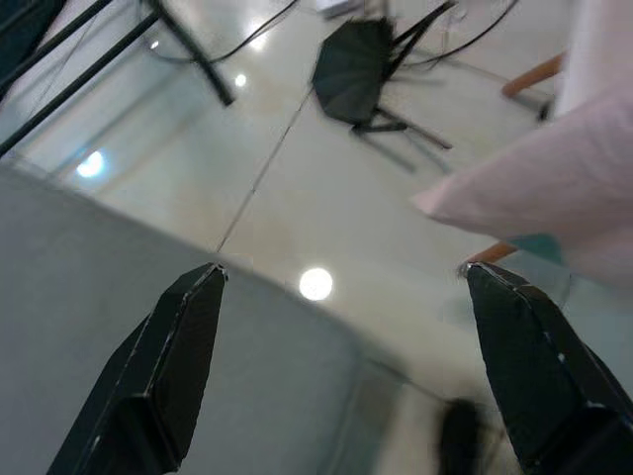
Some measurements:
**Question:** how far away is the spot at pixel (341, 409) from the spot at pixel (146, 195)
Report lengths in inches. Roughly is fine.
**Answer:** 28

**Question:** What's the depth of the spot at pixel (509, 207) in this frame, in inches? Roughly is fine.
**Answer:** 14

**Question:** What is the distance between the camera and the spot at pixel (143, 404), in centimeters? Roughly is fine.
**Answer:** 7

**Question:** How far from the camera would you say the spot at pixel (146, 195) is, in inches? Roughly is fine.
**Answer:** 35

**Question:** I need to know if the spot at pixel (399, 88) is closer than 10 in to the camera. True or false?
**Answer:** false

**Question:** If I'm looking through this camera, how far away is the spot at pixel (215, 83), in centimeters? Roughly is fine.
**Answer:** 89

